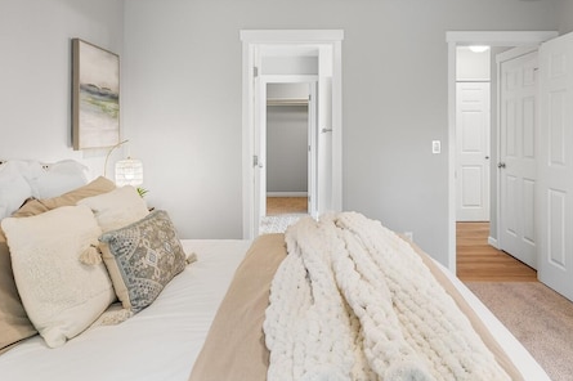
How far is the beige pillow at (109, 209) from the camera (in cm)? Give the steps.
Edges: (77, 203), (149, 211)
True size ≈ 31.5 cm
Size in pixels = √((149 - 77)² + (211 - 203)²) = 72 px
Focal length ≈ 420 px
Depth = focal length · true size / size in pixels = 420 · 31.5 / 72 = 183.8 cm
